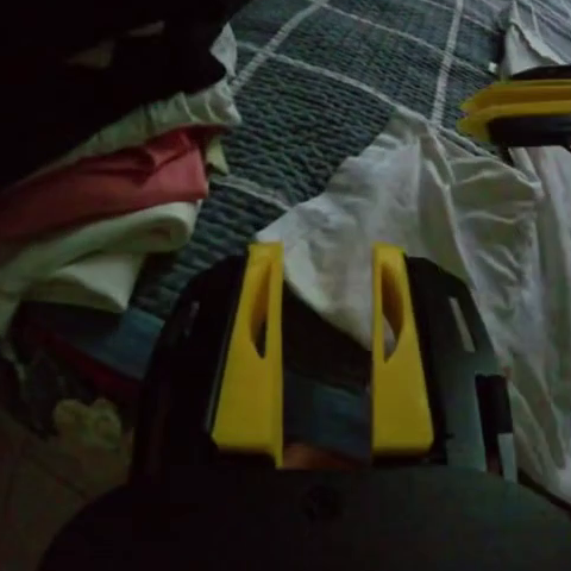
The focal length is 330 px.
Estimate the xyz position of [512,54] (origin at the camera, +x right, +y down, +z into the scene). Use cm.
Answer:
(32.9, -33.6, 34.4)

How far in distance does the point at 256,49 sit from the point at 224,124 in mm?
170

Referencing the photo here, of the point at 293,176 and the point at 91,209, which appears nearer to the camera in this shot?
the point at 91,209

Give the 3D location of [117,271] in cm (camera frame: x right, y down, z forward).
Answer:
(-10.7, -0.7, 20.0)

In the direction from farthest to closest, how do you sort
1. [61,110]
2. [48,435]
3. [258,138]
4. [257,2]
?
[257,2]
[258,138]
[48,435]
[61,110]

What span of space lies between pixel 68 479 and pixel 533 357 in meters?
0.37

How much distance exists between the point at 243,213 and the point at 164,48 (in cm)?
12.6

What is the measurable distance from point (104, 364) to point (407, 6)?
60.6 centimetres

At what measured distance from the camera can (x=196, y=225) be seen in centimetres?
23.4

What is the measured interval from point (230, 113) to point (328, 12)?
0.968 feet

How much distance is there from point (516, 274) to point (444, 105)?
0.697 ft

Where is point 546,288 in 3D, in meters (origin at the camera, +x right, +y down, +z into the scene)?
(0.232, 0.009, 0.244)

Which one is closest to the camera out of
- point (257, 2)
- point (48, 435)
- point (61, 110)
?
point (61, 110)

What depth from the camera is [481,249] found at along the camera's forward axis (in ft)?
0.83

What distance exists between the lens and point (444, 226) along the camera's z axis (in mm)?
246

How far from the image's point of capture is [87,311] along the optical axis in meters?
0.20

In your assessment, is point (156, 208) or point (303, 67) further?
point (303, 67)

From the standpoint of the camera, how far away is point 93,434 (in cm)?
20.0

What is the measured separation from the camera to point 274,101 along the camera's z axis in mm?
284

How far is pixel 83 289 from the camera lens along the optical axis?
0.19 m

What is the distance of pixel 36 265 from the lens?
0.601 ft

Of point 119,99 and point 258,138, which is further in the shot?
point 258,138

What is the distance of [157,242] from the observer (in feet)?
0.69
